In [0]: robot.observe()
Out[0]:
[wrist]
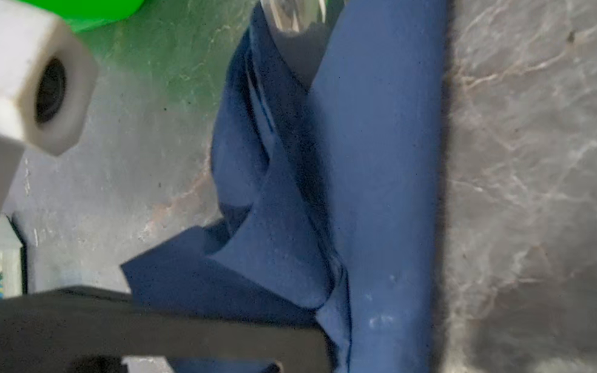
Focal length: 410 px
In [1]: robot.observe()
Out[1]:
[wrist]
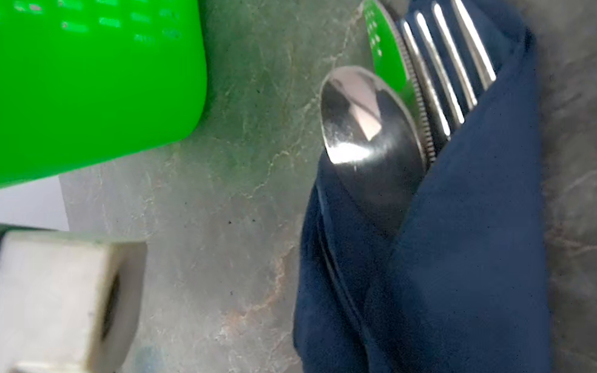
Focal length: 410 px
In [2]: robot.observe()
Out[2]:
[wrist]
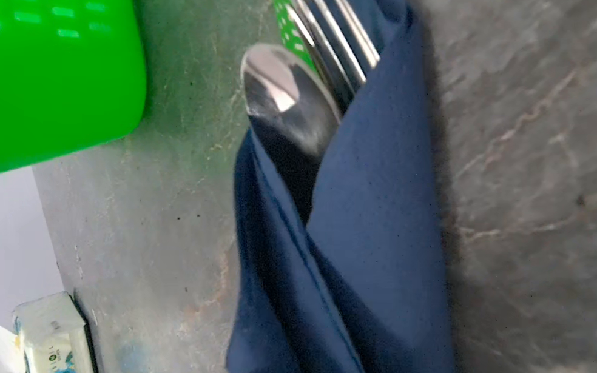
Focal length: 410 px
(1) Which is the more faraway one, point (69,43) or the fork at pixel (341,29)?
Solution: point (69,43)
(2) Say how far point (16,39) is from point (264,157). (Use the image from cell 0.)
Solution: approx. 6.3 cm
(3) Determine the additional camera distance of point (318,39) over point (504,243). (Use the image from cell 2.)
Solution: approx. 3.1 cm
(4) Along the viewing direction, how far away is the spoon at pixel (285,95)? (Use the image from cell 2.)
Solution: approx. 11.1 cm
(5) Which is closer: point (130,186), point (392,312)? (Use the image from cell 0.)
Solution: point (392,312)
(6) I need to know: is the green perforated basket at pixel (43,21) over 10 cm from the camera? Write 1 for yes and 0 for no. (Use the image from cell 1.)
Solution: 1
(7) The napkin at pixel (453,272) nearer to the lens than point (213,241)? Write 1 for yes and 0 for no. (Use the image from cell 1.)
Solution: 1
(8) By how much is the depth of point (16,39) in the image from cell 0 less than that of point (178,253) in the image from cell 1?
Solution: 16.9 cm
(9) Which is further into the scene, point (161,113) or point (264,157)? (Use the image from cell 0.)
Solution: point (161,113)
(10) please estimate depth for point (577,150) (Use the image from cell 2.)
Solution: approx. 6.4 cm
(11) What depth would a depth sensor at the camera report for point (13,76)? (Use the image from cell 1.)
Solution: approx. 15.4 cm
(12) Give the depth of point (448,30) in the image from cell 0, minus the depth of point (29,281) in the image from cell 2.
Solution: -51.2 cm
